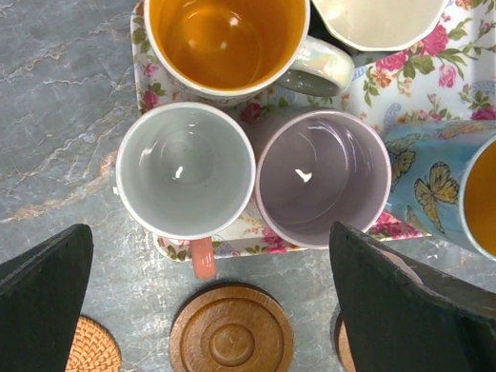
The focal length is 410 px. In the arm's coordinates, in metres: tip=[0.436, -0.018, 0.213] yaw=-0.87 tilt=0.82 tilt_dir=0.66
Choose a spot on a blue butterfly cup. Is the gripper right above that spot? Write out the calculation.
Blue butterfly cup: pixel (491, 188)
Where the gripper would land: (201, 191)
Offset right in the picture ≈ 0.212 m
Offset up in the picture ≈ 0.000 m
Picture right, in the arm's axes = (cos(yaw), sin(yaw)) = (cos(-0.87), sin(-0.87)) = (0.645, -0.764)
Picture up, in the arm's axes = (-sin(yaw), cos(yaw)) = (0.764, 0.645)
Move = offset right · picture right + offset up · picture up = 0.212 · (0.645, -0.764) + 0.000 · (0.764, 0.645) = (0.137, -0.162) m
Goal = tip + move = (0.436, -0.018) + (0.137, -0.162) = (0.573, -0.180) m
Distance to move = √(0.137² + (-0.162)²) = 0.212 m
Lined up (within 0.02 m)? 0.212 ≥ 0.02, so no
